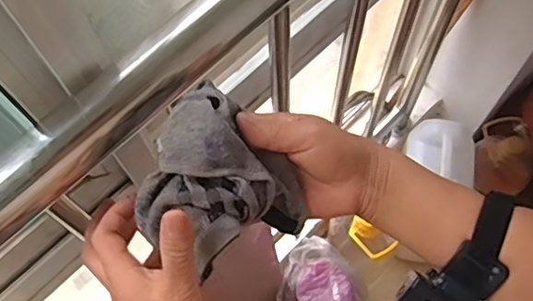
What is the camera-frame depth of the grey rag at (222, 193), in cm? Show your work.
Edges: (177, 104), (297, 234)
Real span parallel to the image plane ≈ 12.6 cm
Span in the image = √((297 - 177)² + (234 - 104)²) = 177 px
Focal length ≈ 560 px
Distance from the camera = focal length × real span / span in the image = 560 × 12.6 / 177 = 39.9 cm
